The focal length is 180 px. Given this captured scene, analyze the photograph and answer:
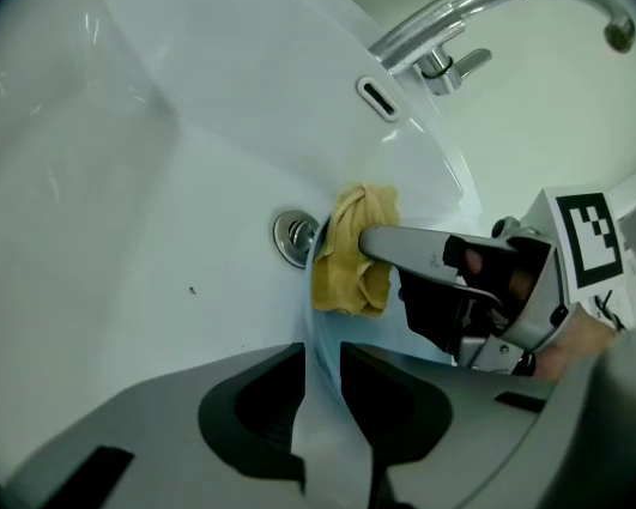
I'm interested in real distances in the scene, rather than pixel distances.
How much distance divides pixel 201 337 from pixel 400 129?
242mm

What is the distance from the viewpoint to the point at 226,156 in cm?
13.8

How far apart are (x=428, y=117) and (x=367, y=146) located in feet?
0.50

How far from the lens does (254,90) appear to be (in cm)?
10.8

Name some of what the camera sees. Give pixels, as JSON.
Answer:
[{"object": "faucet", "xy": [425, 41]}]

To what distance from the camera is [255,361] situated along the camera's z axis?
0.265ft

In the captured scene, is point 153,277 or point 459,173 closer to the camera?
point 153,277

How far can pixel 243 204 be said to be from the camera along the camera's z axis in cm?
13.8

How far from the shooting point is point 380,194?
142 mm

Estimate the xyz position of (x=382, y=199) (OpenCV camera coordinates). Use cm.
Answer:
(5.4, -4.6, 14.2)

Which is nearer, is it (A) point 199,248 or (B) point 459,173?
(A) point 199,248

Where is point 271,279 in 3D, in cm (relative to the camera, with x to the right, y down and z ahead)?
(-3.5, 1.9, 13.4)

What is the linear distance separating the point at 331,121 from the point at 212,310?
0.18m

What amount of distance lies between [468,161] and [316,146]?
0.35 m

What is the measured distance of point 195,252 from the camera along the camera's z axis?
10.4cm

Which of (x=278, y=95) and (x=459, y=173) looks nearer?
(x=278, y=95)

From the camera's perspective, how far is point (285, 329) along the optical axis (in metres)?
0.13

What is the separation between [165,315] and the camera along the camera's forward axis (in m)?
0.08
